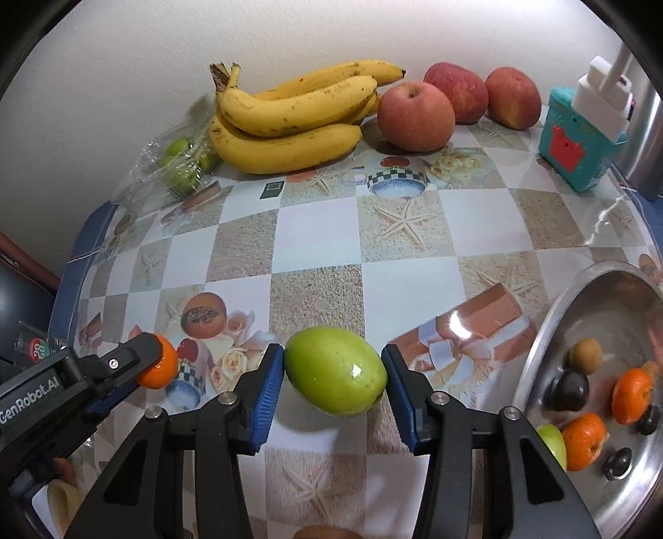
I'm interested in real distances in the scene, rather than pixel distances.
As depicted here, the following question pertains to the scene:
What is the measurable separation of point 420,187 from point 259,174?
0.522 feet

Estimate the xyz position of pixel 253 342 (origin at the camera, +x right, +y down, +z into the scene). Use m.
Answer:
(-0.054, 0.040, 0.171)

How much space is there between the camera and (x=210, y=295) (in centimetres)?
19.6

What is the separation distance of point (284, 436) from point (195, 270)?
163 millimetres

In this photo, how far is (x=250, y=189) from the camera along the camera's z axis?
0.236 meters

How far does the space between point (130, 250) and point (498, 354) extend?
1.336ft

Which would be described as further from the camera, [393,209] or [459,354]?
[393,209]

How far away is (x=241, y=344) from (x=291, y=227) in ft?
0.323

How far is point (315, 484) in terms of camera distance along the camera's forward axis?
0.403 feet

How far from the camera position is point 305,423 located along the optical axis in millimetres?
142

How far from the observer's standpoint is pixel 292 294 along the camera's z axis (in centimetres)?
17.7

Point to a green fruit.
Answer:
[336,382]

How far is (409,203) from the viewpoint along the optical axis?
18.3 centimetres

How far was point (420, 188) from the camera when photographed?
0.186 m

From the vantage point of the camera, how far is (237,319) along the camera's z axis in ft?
0.595

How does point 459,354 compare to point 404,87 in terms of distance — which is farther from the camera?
point 404,87

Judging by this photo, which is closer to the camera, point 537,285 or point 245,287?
point 537,285

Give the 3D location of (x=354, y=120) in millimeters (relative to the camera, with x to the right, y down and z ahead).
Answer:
(25, -167, 218)
